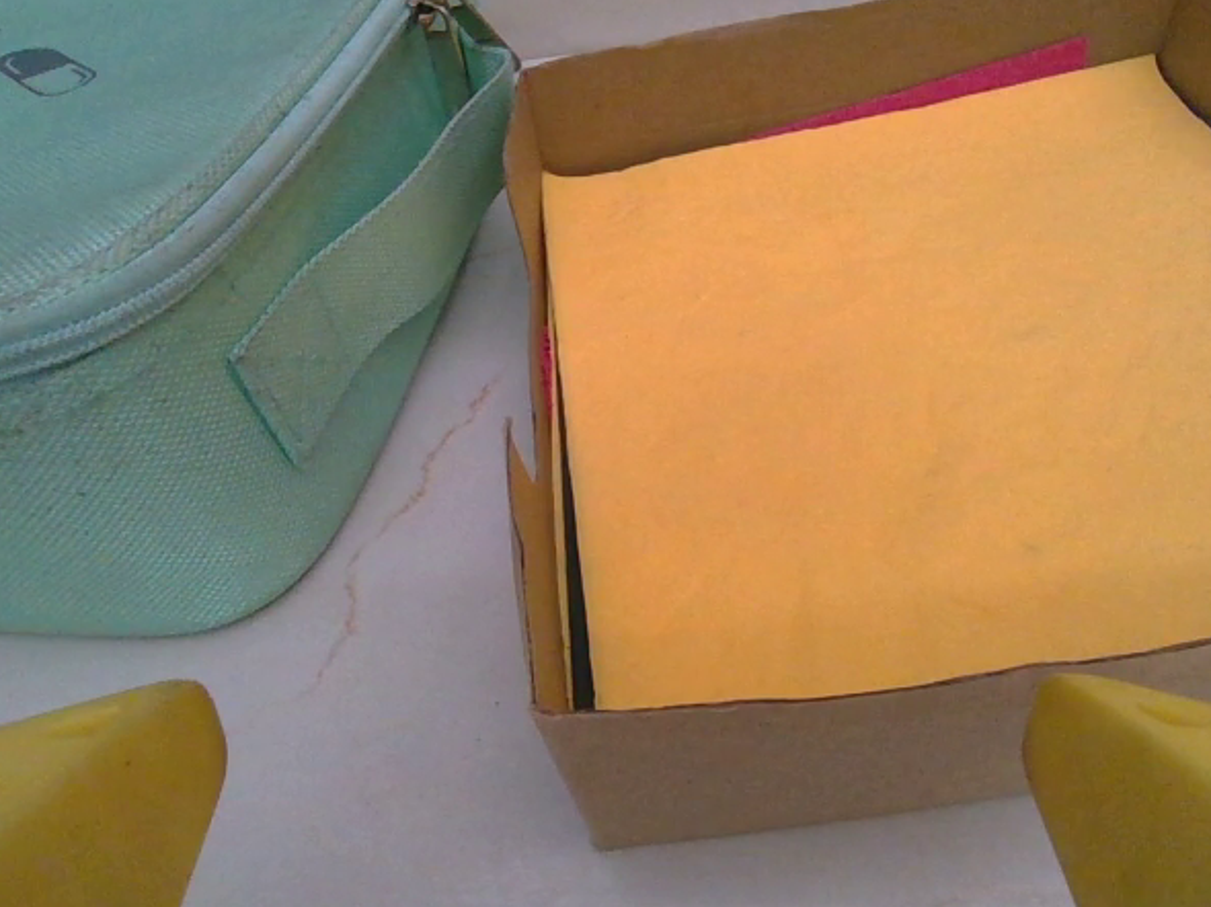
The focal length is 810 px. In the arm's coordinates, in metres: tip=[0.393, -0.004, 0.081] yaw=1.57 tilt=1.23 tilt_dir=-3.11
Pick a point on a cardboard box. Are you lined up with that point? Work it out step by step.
Cardboard box: at (680, 772)
Where the gripper would land if it went straight down: (662, 889)
Offset right in the image ≈ 0.006 m
Offset up in the image ≈ 0.006 m
Image right, in the arm's axes = (cos(yaw), sin(yaw)) = (cos(1.57), sin(1.57)) = (0.001, 1.000)
Image up, in the arm's axes = (-sin(yaw), cos(yaw)) = (-1.000, 0.001)
Move = offset right × image right + offset up × image up = 0.006 × (0.001, 1.000) + 0.006 × (-1.000, 0.001) = (-0.006, 0.006) m
Target = tip + move = (0.393, -0.004) + (-0.006, 0.006) = (0.387, 0.002) m
Distance to move = √((-0.006)² + 0.006²) = 0.008 m
Lined up (within 0.02 m)? 0.008 < 0.02, so yes
